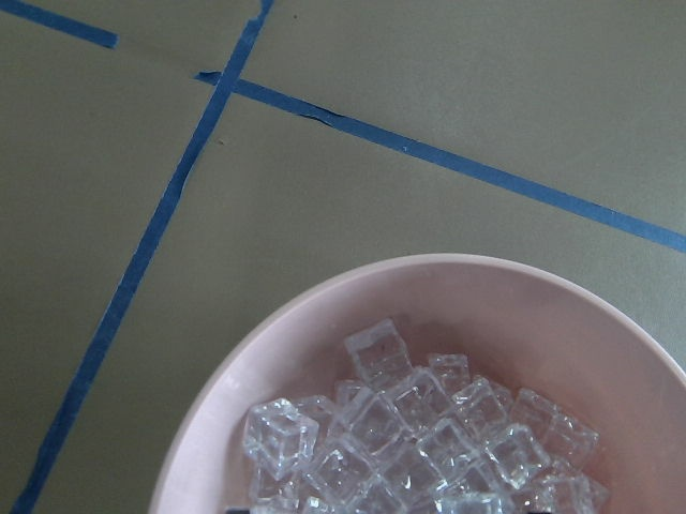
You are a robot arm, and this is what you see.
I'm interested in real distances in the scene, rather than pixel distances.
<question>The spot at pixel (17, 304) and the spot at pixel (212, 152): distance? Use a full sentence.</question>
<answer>From the spot at pixel (17, 304) to the spot at pixel (212, 152) it is 132 mm.</answer>
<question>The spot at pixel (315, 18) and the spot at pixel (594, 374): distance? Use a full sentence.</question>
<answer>From the spot at pixel (315, 18) to the spot at pixel (594, 374) it is 255 mm.</answer>
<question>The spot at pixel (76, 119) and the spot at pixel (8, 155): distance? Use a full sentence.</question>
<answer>From the spot at pixel (76, 119) to the spot at pixel (8, 155) it is 43 mm.</answer>
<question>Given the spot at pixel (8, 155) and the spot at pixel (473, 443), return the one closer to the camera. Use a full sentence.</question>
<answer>Of the spot at pixel (8, 155) and the spot at pixel (473, 443), nearest the camera position is the spot at pixel (473, 443).</answer>
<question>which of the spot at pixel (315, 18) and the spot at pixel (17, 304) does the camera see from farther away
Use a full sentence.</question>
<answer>Between the spot at pixel (315, 18) and the spot at pixel (17, 304), the greater distance from the camera belongs to the spot at pixel (315, 18).</answer>
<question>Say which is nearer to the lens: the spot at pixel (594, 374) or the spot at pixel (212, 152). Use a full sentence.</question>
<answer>Of the spot at pixel (594, 374) and the spot at pixel (212, 152), the camera is closer to the spot at pixel (594, 374).</answer>
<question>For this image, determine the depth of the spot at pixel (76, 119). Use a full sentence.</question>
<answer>The camera depth at the spot at pixel (76, 119) is 287 mm.</answer>
